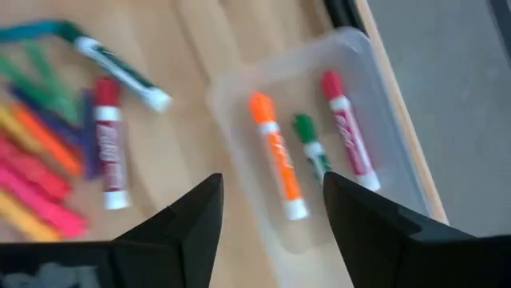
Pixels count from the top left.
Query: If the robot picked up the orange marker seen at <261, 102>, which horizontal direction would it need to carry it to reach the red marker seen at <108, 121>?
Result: Left.
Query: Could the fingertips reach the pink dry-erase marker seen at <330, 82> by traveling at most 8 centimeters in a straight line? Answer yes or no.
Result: No.
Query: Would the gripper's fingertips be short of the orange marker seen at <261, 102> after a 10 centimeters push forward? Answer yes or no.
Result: Yes.
